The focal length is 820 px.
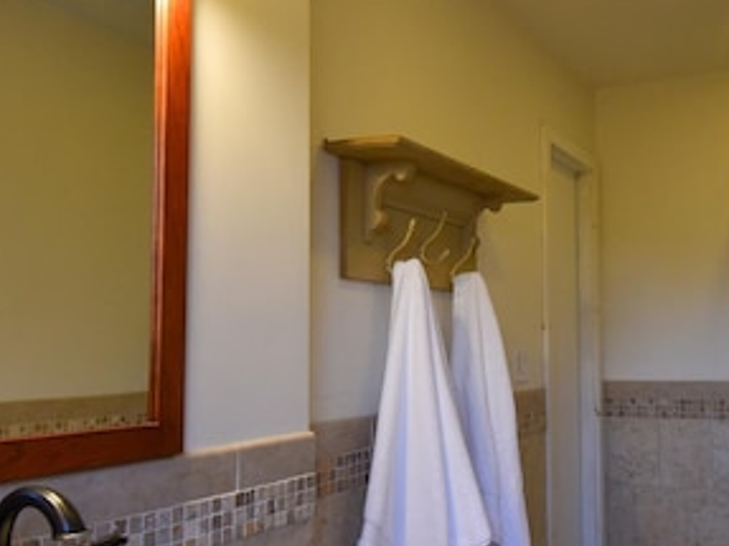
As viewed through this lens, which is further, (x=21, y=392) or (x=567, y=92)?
(x=567, y=92)

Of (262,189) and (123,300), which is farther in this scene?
(262,189)

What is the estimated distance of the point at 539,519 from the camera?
274 cm

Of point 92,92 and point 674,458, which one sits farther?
point 674,458

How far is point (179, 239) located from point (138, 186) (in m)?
0.10

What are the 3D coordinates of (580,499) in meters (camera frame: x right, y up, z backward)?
(0.89, -0.93, -3.25)

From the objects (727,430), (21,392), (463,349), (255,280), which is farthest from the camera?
(727,430)

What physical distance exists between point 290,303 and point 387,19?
94cm

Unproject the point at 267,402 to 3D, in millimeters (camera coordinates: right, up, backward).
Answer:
(-162, -227, -1458)

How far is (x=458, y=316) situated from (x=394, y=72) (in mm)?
642

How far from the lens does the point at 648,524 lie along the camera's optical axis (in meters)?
3.29

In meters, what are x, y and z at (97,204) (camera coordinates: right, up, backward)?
(-0.37, 0.09, -1.23)

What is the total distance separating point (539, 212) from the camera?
9.60 feet

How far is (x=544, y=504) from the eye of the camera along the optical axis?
2.80 m

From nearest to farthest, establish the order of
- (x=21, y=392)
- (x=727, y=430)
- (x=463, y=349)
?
(x=21, y=392) → (x=463, y=349) → (x=727, y=430)

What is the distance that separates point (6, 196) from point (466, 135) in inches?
62.1

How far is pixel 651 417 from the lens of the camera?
331 centimetres

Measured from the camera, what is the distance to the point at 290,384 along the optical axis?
1.51 meters

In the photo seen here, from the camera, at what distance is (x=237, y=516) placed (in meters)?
1.36

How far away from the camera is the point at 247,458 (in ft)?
4.56

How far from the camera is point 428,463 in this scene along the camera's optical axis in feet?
5.60

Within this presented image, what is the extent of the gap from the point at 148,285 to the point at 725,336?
2624mm

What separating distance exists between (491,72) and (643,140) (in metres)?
1.12
